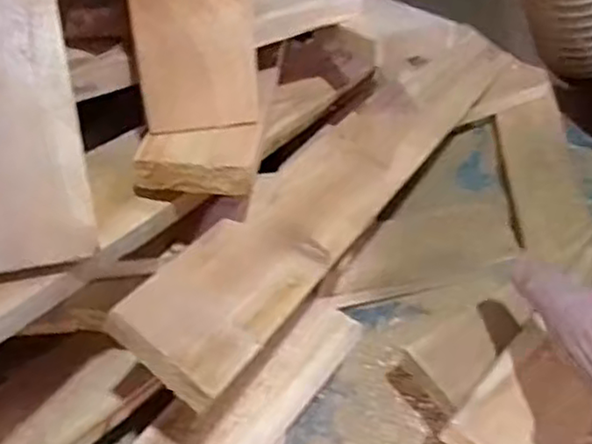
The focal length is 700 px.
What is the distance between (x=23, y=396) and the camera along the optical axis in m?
0.460

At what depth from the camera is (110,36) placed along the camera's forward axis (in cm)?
44.4

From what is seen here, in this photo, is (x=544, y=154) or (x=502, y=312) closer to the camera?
(x=502, y=312)

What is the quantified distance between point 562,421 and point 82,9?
39.6 centimetres

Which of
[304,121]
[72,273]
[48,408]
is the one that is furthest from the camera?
[304,121]

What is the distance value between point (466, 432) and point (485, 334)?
0.323 ft

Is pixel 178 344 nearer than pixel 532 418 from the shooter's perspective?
Yes

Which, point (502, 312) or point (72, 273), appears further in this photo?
point (502, 312)

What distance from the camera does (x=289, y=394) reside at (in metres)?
0.462

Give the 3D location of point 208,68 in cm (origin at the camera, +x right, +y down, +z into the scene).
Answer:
(-5.0, -8.9, 40.5)

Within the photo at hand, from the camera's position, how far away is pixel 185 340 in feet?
1.158

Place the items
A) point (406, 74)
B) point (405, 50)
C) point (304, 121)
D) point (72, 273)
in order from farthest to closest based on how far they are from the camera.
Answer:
1. point (406, 74)
2. point (304, 121)
3. point (405, 50)
4. point (72, 273)

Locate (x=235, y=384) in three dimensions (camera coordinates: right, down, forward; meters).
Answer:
(-0.040, 0.107, 0.462)

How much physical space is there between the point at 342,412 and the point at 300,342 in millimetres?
81

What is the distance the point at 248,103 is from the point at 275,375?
179 mm

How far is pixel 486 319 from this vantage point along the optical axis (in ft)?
1.731

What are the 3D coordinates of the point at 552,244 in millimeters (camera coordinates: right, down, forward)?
(228, 20, 621)

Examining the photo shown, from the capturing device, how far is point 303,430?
513 millimetres

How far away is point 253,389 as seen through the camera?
0.461 metres

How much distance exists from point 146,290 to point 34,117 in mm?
102

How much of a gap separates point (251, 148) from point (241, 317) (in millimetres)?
98

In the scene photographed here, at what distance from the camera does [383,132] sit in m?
0.561

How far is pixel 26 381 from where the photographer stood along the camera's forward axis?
0.469m
